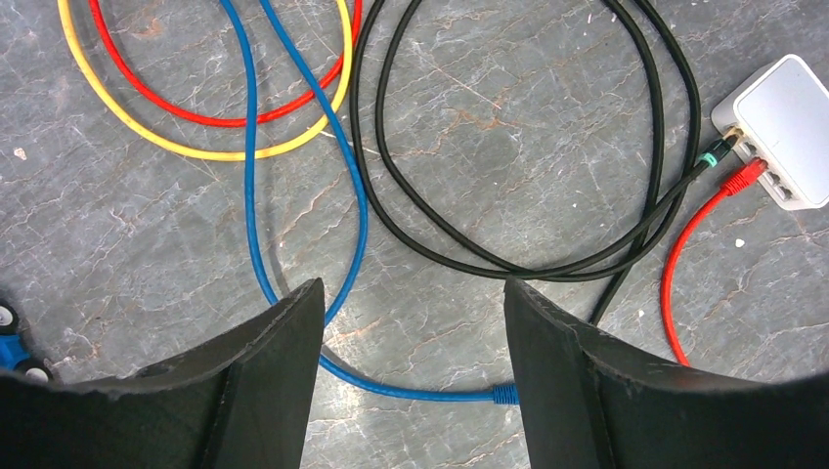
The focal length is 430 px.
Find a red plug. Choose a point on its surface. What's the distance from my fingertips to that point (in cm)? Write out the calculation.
Where the fingertips would meet: at (415, 288), depth ~ 14.9 cm
Red plug: at (744, 178), depth ~ 31.6 cm
Forward = object depth - fingertip depth = 31.6 - 14.9 = 16.7 cm
Right of the fingertips ~ 24.5 cm
Down from the fingertips ~ -6.2 cm
Straight-line distance = sqrt(forward**2 + right**2 + down**2) = sqrt(16.7**2 + 24.5**2 + (-6.2)**2) = 30.3 cm
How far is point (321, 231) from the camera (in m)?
0.307
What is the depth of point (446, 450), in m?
0.307
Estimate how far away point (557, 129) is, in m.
0.322
